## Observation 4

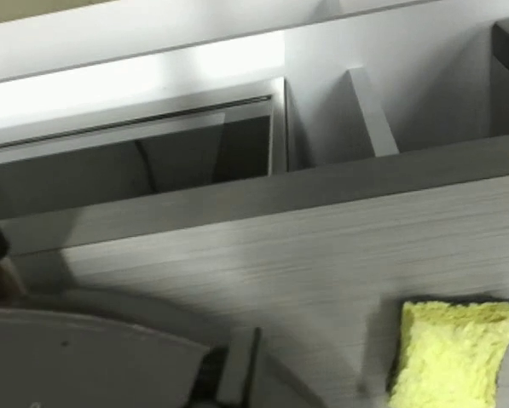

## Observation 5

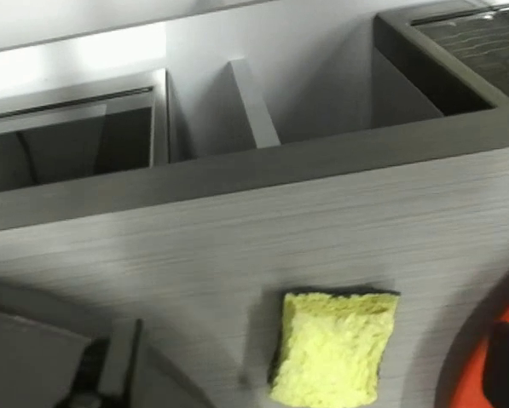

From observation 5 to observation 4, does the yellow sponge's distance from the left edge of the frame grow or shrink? Grow
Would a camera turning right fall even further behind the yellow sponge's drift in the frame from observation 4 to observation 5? Yes
